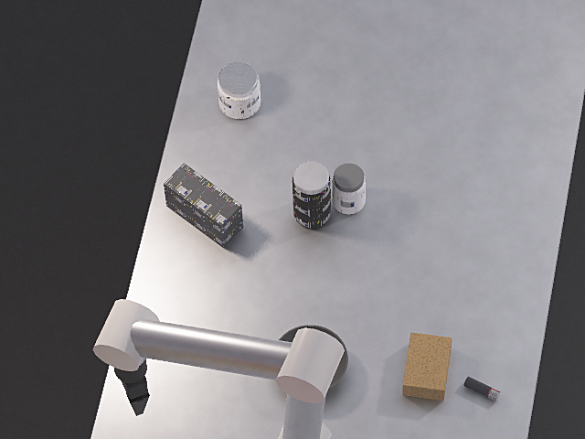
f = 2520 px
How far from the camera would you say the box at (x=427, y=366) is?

around 4.88 m

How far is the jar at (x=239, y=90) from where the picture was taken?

around 5.13 m

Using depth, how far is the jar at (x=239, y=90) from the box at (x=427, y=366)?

around 0.71 m

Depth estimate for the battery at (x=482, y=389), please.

around 4.88 m

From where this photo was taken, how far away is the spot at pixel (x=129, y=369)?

around 4.53 m

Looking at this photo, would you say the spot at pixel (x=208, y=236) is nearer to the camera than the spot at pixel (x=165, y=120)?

yes

